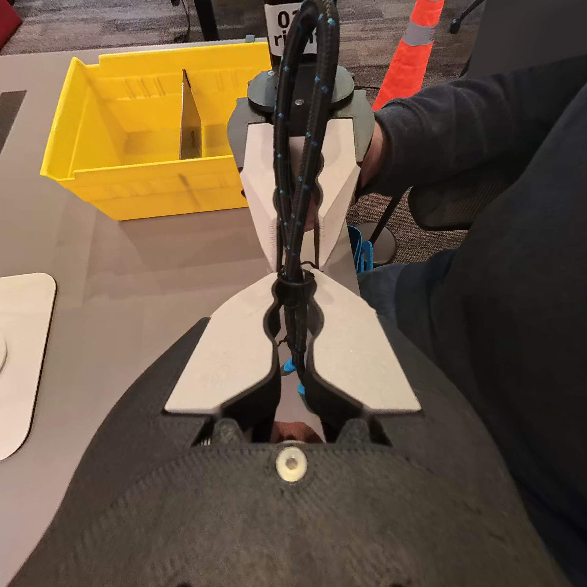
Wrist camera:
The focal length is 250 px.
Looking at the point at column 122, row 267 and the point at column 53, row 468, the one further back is the point at column 122, row 267.
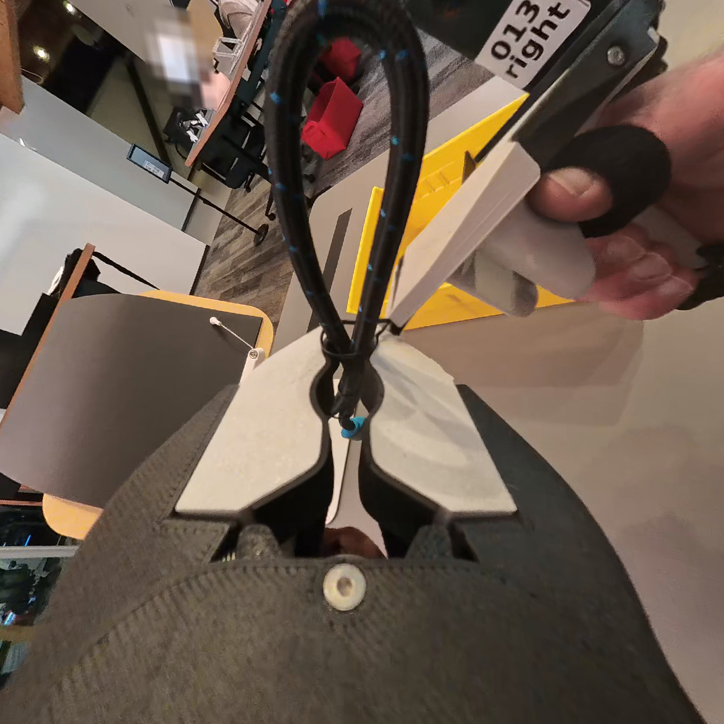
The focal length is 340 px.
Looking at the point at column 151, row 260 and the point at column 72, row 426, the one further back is the point at column 151, row 260.
